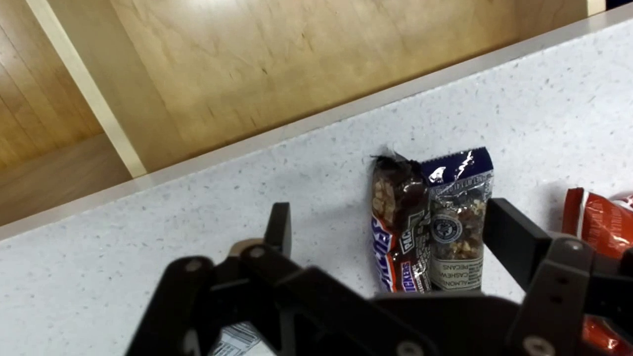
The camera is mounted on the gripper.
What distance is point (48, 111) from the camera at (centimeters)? 102.6 cm
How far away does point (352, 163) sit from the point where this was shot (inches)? 8.6 in
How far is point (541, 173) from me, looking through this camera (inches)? 9.0 in
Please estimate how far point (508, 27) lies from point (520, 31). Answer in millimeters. 11 mm
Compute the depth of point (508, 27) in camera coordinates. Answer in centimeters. 33.7 cm
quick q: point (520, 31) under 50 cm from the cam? Yes
